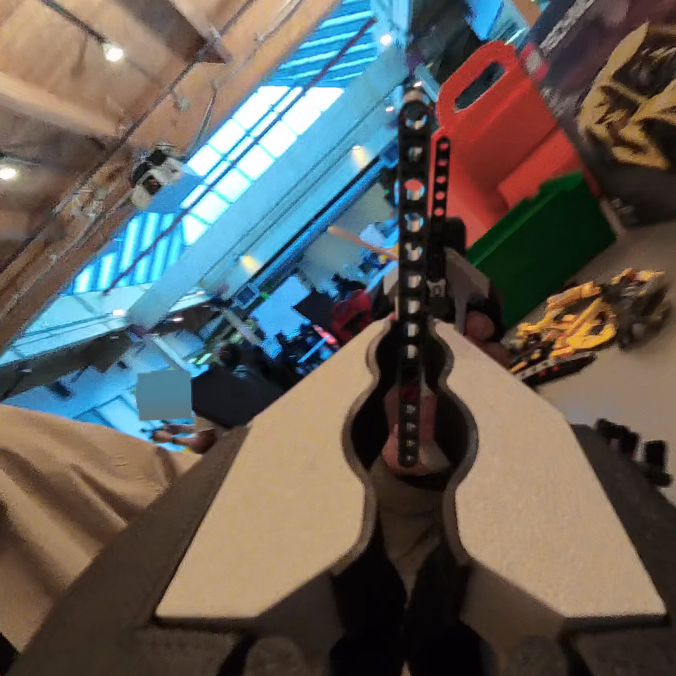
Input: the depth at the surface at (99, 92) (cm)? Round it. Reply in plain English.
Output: The depth of the surface at (99, 92) is 465 cm.
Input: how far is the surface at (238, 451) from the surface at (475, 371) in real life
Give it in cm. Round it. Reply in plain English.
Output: The surface at (475, 371) and the surface at (238, 451) are 5 cm apart.
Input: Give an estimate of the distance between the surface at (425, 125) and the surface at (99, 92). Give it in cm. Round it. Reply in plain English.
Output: The segment joining the surface at (425, 125) and the surface at (99, 92) has a length of 524 cm.
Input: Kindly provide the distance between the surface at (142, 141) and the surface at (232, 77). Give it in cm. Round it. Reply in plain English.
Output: In the real scene, the surface at (142, 141) and the surface at (232, 77) are separated by 100 cm, point to point.
